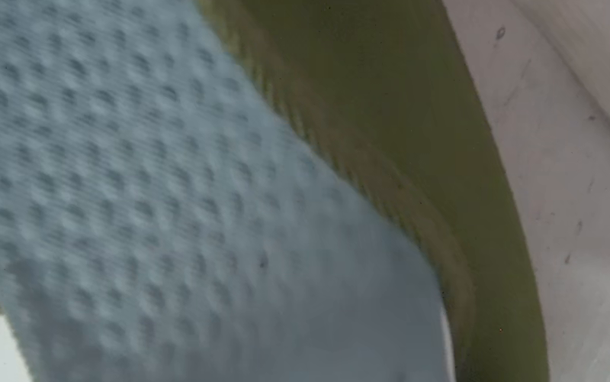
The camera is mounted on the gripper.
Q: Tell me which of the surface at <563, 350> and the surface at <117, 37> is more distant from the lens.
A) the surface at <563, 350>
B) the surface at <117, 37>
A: A) the surface at <563, 350>
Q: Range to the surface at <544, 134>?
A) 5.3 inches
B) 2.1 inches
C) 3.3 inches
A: A) 5.3 inches
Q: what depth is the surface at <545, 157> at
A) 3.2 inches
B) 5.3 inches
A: B) 5.3 inches
